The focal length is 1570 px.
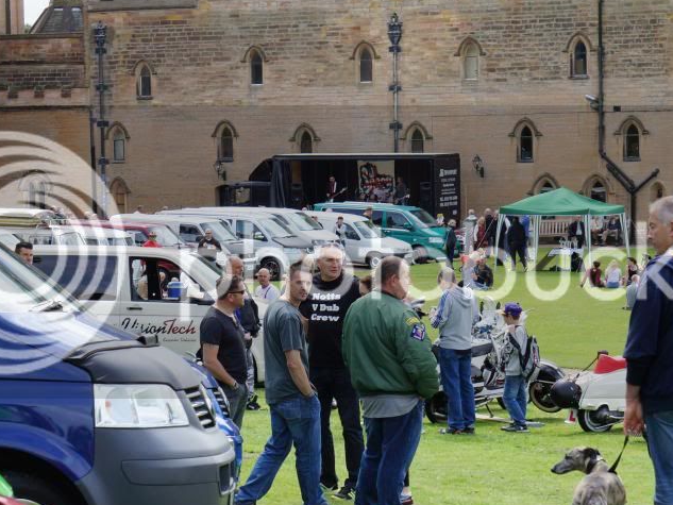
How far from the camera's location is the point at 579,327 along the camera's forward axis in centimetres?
2449

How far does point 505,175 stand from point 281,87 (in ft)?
27.4

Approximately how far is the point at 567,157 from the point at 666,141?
317 centimetres

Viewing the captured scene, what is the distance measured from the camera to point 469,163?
51503 millimetres

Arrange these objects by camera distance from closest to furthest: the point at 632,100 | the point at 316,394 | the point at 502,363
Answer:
the point at 316,394 < the point at 502,363 < the point at 632,100

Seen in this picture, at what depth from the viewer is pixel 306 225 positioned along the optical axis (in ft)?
126

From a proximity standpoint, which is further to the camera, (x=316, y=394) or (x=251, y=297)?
(x=251, y=297)

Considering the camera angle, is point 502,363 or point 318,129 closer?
point 502,363

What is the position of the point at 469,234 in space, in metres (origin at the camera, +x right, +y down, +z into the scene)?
(3.38, -0.46, 39.85)

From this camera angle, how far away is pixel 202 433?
6797 millimetres

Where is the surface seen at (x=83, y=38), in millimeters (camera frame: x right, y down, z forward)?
(-9135, -7715, 56519)

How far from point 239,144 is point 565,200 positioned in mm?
18751

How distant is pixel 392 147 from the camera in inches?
2053

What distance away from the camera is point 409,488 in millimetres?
11423

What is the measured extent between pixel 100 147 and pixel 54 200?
12.6 feet

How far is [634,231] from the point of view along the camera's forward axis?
152 feet

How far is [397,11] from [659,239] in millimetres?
45301

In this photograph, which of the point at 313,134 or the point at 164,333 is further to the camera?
the point at 313,134

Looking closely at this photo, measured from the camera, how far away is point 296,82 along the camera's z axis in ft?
174

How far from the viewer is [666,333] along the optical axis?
727cm

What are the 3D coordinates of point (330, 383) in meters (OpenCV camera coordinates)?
(-0.04, 0.90, 10.80)

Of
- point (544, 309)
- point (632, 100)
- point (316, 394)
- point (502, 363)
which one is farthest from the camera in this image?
point (632, 100)

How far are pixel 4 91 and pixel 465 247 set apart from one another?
906 inches
